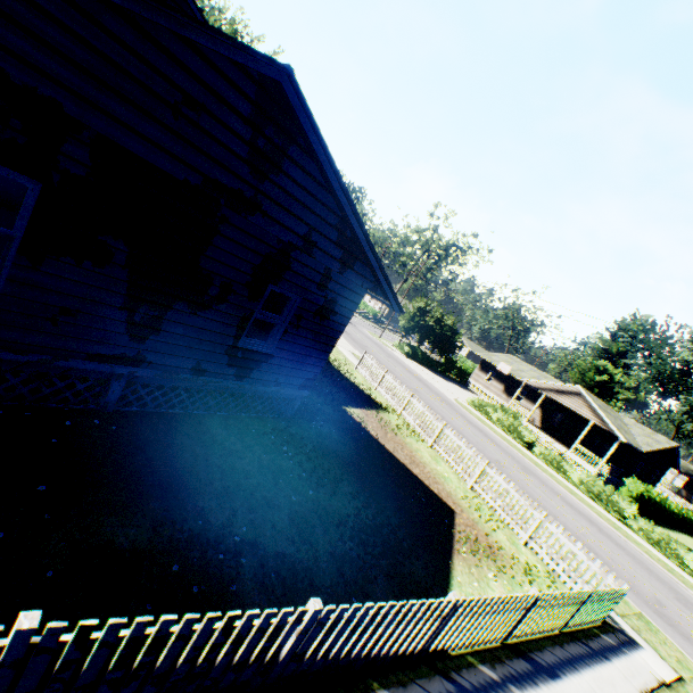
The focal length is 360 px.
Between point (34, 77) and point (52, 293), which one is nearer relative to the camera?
point (34, 77)

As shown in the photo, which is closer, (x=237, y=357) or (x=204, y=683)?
(x=204, y=683)

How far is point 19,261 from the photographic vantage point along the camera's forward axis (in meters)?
5.01

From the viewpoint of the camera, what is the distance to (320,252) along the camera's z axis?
8428 mm

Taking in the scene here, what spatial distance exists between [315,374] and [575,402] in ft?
108

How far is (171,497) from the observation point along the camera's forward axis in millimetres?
5876

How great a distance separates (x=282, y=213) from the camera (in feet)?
23.9

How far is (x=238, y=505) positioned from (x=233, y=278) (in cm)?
430

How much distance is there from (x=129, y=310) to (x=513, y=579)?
10839 mm

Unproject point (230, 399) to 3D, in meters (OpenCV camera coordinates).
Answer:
(-2.87, 1.33, 9.00)

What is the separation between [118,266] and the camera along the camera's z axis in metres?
5.85

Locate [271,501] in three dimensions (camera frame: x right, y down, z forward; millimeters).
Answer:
(-1465, 3031, 7089)

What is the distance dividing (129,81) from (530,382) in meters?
40.7

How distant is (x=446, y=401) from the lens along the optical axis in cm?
2924

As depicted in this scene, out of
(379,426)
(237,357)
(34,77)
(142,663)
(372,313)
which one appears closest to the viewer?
(142,663)

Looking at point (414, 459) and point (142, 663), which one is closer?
point (142, 663)

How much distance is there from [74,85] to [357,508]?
8.74 metres

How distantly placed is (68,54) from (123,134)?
0.91m

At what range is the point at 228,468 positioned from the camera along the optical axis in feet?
24.0

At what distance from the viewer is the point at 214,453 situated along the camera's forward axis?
7.50 meters

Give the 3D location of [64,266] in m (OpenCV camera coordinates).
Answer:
(-4.14, -1.16, 5.37)

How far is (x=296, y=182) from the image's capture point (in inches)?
282

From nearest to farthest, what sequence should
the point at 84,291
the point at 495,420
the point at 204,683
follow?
1. the point at 204,683
2. the point at 84,291
3. the point at 495,420
